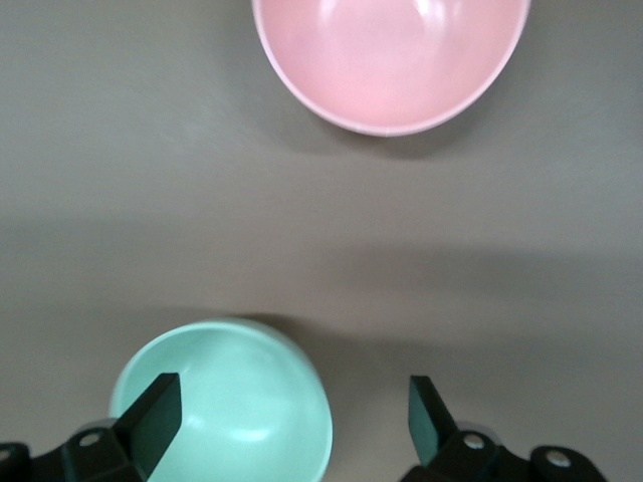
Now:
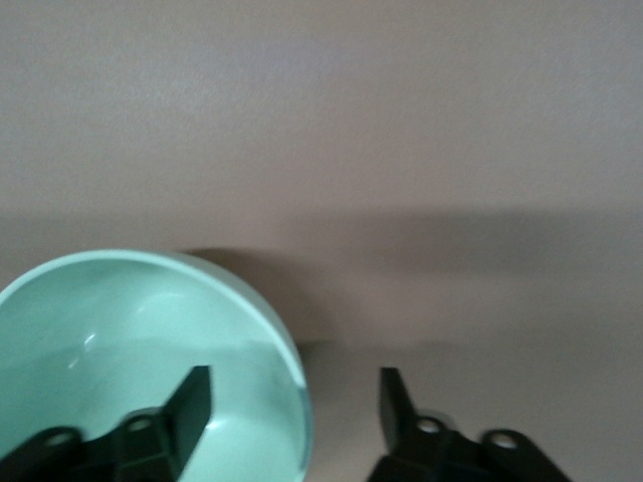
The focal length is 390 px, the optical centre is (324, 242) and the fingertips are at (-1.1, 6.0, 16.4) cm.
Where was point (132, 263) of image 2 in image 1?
[210, 331]
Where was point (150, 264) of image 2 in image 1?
[220, 330]
